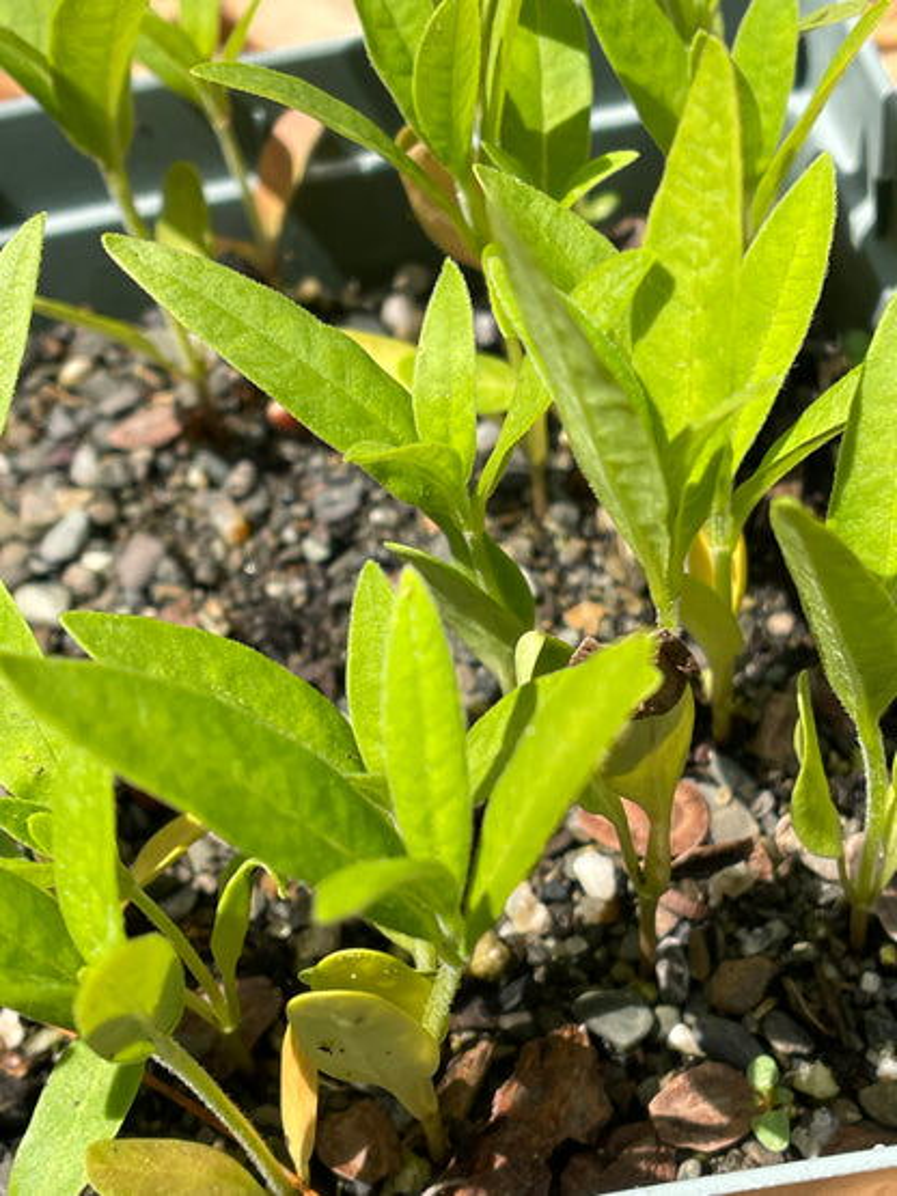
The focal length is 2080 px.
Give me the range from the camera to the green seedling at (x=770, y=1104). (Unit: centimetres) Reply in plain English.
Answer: The green seedling at (x=770, y=1104) sits 21.6 cm from the camera.
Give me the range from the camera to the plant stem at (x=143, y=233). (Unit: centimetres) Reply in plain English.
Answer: The plant stem at (x=143, y=233) sits 27.5 cm from the camera.
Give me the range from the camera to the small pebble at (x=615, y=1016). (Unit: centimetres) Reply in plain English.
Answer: The small pebble at (x=615, y=1016) sits 22.2 cm from the camera.
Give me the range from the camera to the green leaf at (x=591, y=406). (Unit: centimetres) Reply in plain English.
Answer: The green leaf at (x=591, y=406) sits 17.8 cm from the camera.
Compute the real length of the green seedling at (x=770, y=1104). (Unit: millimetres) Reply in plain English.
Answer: The physical length of the green seedling at (x=770, y=1104) comes to roughly 10 mm.
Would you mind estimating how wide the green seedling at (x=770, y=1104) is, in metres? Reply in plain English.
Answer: The green seedling at (x=770, y=1104) has a width of 0.003 m.
